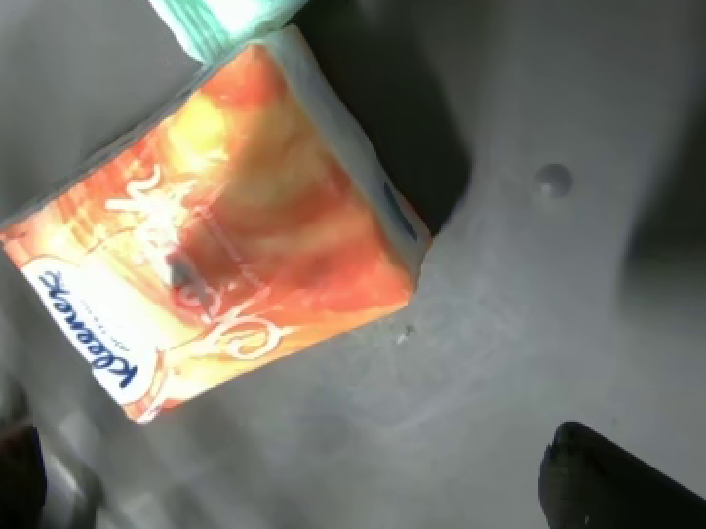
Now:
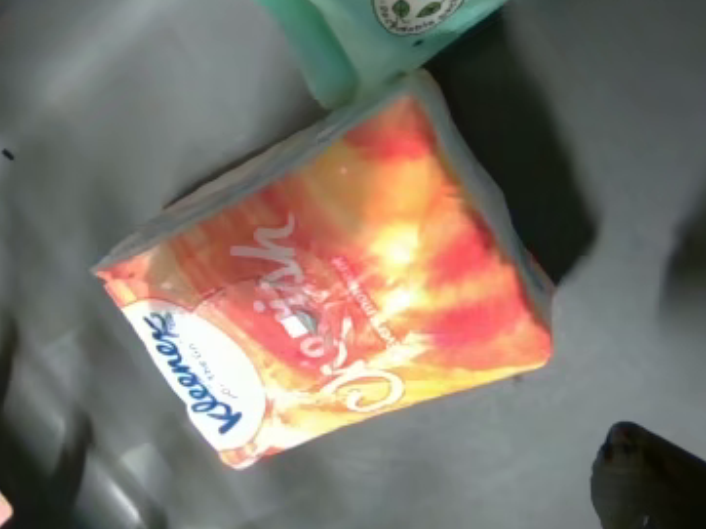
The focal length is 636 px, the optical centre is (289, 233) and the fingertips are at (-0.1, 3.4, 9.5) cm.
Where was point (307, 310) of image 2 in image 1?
[180, 259]
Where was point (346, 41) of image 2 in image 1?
out of view
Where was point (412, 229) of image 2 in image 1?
[268, 174]
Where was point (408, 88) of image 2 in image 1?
[264, 39]
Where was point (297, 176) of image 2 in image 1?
[161, 128]
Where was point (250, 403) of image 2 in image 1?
[143, 355]
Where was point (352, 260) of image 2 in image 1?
[214, 207]
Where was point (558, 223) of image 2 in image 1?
[433, 171]
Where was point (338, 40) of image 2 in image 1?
out of view
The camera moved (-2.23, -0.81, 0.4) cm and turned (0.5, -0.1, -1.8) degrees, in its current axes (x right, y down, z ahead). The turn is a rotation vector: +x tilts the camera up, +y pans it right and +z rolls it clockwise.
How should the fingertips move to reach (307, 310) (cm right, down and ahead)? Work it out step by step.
Same point in image 1: (180, 259)
Lens distortion: small
Corrected for the turn = (180, 259) rotated by (-0.5, 0.1, 1.8) degrees = (180, 261)
Shift in x = 180 - 307 = -127 px
Pixels from centre = 180 - 289 = -109 px
Depth = (focal length * move right - pixels from centre * move ahead) / shift = (636 * (-2.23) - (-109) * 0.4) / (-127) = (-1418.28 - (-43.6)) / (-127) = -1374.68 / (-127) = 10.8 cm
Right of the camera = (x - centre x) * depth / focal length = (307 - 289) * 10.8 / 636 = 0.3 cm
Down from the camera = (y - centre y) * depth / focal length = (310 - 233) * 10.8 / 636 = 1.3 cm
Offset = (right, down, depth) - fingertips = (0.3, 1.3, 10.8) - (-0.1, 3.4, 9.5) = (0.4, -2.1, 1.3) cm
Between the fingers? no
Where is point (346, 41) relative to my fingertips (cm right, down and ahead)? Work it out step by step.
Same point in image 1: out of view, so can't triangulate
Depth by eye ~ 10.3 cm
Right of the camera = (x - centre x) * depth / focal length = (346 - 289) * 10.3 / 636 = 0.9 cm
Down from the camera = (y - centre y) * depth / focal length = (41 - 233) * 10.3 / 636 = -3.1 cm
Offset = (right, down, depth) - fingertips = (0.9, -3.1, 10.3) - (-0.1, 3.4, 9.5) = (1.0, -6.5, 0.8) cm
Between the fingers? no
